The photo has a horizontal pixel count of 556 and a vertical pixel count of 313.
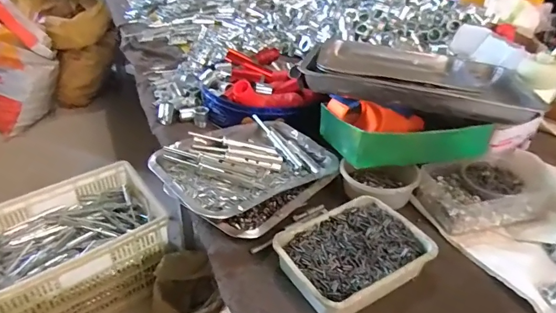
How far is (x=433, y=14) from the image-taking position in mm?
949

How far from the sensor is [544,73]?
2.429 ft

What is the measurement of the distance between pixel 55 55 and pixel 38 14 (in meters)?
0.250

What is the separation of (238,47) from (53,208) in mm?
673

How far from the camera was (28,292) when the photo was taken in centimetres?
85.0

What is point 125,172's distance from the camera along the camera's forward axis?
1.174m

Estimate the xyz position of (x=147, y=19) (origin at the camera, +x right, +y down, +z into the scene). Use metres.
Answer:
(-0.423, -0.442, 1.297)

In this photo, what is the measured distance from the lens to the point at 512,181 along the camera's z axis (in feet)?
2.020

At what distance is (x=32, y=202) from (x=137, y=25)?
616 mm

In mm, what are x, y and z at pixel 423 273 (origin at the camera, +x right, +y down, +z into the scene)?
(184, 150, 530)

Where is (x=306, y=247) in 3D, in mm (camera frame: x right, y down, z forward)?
(34, 114, 507)

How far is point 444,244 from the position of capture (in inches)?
22.48

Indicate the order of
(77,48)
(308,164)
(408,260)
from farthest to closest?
(77,48) → (308,164) → (408,260)

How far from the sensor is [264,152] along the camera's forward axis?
66.0 cm

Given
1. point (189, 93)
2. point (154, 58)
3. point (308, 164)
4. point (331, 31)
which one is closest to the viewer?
point (308, 164)

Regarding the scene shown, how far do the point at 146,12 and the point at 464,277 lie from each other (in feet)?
4.017

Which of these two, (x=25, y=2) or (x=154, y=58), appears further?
(x=25, y=2)

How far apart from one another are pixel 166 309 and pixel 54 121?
4.238ft

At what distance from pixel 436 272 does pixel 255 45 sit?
2.079 ft

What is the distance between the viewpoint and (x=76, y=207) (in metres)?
1.116

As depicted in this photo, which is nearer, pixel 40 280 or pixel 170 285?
pixel 40 280

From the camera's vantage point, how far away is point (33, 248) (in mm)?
986
